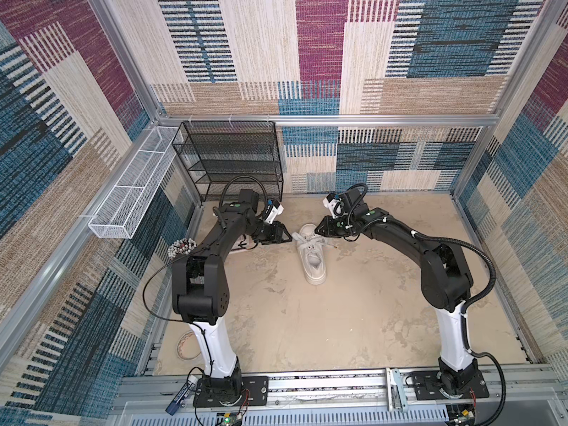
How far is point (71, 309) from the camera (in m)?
0.624
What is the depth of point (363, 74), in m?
0.855
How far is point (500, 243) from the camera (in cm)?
98.7
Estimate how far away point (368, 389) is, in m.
0.765
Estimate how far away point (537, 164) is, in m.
0.802
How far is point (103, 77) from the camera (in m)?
0.724
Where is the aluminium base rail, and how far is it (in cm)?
(511, 386), 75.2 cm
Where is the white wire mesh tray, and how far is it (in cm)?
(118, 215), 71.2 cm
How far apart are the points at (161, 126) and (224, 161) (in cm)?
25.0
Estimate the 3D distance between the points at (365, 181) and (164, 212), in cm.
83.3
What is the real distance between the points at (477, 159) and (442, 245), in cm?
71.6
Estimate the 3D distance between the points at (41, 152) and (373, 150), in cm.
97.4
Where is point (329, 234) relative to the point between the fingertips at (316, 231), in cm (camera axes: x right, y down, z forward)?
3.9, 0.3, -10.6
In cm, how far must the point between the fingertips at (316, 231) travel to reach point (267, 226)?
19.0
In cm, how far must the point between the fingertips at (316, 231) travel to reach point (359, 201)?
22.9
